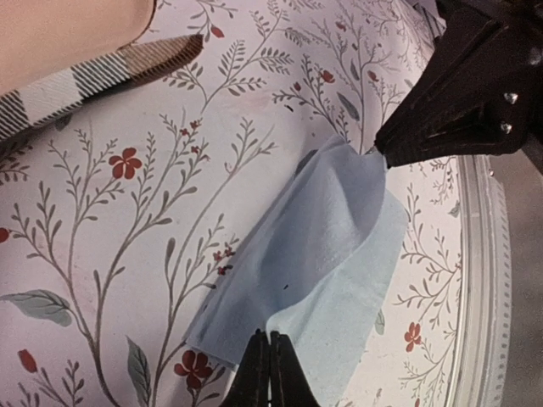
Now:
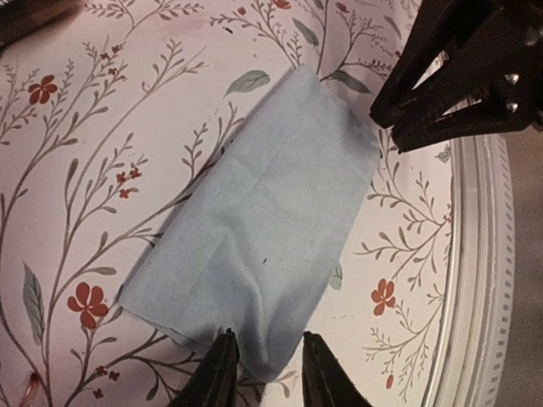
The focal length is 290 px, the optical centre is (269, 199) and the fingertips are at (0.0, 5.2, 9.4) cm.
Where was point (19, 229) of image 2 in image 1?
[119, 305]
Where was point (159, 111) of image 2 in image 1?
[243, 192]
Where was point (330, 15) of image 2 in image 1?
[365, 86]
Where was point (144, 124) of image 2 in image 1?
[232, 205]
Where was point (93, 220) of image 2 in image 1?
[195, 296]
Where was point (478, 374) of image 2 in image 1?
[483, 394]
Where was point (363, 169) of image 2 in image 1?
[396, 233]
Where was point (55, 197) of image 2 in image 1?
[155, 275]
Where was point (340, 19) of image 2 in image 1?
[373, 90]
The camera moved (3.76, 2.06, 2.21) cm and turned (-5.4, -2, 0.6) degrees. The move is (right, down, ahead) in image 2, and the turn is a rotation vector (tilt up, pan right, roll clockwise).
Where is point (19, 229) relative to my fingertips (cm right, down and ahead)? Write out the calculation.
Match in image 1: (119, 305)
Lens distortion: too large to triangulate
Estimated depth ≈ 7.7 cm
Right of the camera ≈ -9.0 cm
Down from the camera ≈ 1.1 cm
Offset = (right, down, depth) - fingertips = (-9.0, 1.1, 7.7) - (0.0, 5.2, 9.4) = (-9.0, -4.1, -1.7) cm
Would the fingertips close on that exact spot? no
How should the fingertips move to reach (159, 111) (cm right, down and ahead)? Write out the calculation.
Match in image 1: (243, 192)
Lens distortion: too large to triangulate
Estimated depth ≈ 10.9 cm
Right of the camera ≈ -4.5 cm
Down from the camera ≈ -3.6 cm
Offset = (right, down, depth) - fingertips = (-4.5, -3.6, 10.9) - (0.0, 5.2, 9.4) = (-4.5, -8.8, 1.5) cm
Would the fingertips close on that exact spot? no
